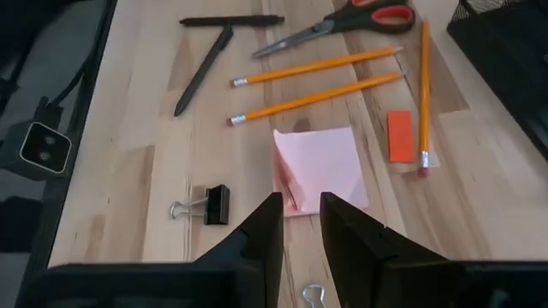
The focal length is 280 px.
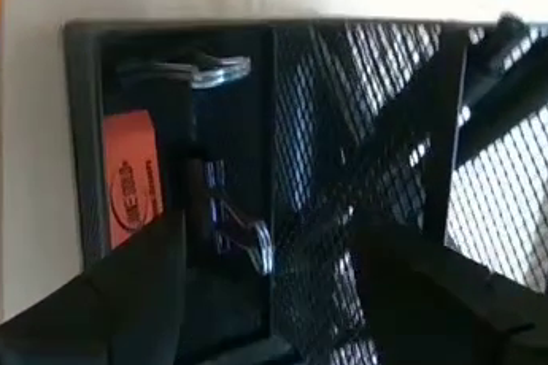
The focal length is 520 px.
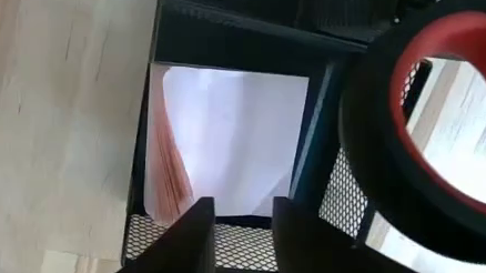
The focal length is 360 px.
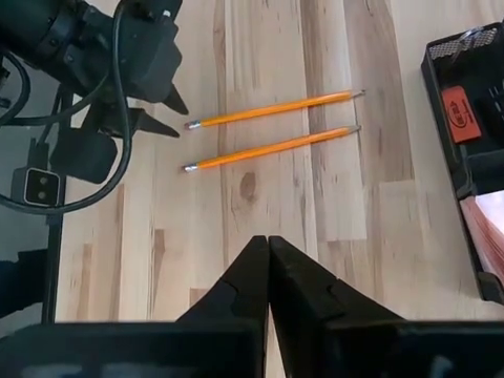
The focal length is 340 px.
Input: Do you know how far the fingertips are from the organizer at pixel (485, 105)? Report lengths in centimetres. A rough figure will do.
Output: 26 cm.
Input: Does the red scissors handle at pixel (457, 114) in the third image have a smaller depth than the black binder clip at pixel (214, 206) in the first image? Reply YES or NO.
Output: YES.
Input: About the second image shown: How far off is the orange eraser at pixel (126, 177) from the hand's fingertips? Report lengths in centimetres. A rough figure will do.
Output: 7 cm.
